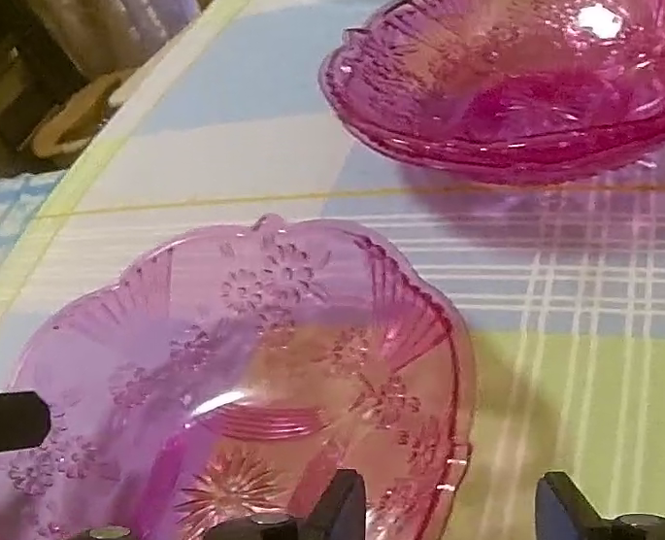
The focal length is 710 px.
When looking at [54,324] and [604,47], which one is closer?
[54,324]

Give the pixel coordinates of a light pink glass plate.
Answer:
[246, 380]

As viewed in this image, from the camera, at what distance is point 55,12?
1947 mm

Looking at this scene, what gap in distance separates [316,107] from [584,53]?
143mm

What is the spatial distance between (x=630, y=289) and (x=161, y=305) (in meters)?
0.15

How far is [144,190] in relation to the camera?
0.39 m

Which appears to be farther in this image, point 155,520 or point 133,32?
point 133,32

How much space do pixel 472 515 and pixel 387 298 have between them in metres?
0.06

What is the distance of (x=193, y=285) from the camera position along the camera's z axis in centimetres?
23.9

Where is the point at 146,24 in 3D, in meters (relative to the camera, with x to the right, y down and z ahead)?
(-0.515, -0.657, 1.836)

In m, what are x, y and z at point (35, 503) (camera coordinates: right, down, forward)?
(-0.089, 0.066, 0.193)

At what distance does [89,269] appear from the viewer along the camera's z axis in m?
0.35

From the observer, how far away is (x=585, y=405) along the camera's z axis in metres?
0.20

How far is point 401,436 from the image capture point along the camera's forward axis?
7.28 inches

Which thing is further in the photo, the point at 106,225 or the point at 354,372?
the point at 106,225

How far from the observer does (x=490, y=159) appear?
241mm

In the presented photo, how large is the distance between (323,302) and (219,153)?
0.614 ft

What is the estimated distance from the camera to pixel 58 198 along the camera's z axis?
0.42 meters
